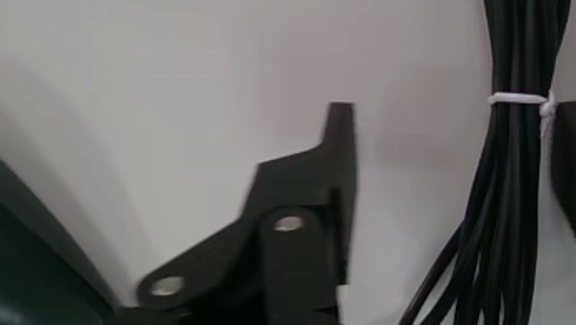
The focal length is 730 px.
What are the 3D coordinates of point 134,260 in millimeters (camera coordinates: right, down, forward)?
(-42, 27, 215)

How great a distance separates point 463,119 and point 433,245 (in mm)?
33

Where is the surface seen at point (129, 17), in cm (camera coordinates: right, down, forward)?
(-4.2, -4.0, 20.3)

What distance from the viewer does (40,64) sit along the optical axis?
0.216 meters

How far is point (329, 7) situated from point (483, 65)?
4.1 centimetres

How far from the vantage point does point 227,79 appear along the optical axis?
0.194 meters

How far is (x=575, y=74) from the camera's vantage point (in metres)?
0.160

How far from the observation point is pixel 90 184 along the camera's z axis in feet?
0.709

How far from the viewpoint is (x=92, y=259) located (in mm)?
220

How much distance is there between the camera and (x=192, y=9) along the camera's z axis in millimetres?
195

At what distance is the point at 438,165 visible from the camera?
177 millimetres

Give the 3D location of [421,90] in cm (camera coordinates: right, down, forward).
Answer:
(3.3, -1.8, 17.5)

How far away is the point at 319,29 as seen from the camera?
18.2 centimetres

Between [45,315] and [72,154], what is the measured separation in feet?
0.145

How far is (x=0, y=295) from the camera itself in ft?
0.694

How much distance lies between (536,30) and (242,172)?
0.086 metres

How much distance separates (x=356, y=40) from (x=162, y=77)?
0.055 m

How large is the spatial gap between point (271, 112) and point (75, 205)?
67 mm
